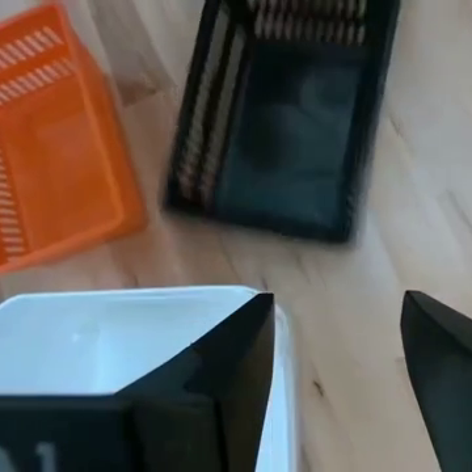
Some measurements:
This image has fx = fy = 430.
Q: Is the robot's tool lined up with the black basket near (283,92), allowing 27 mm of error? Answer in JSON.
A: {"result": false}
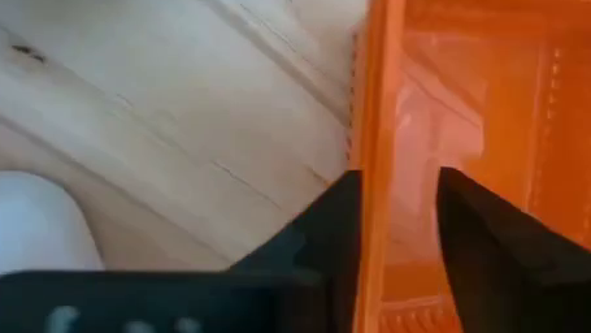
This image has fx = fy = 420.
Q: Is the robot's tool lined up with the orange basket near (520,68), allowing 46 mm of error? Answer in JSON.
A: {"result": false}
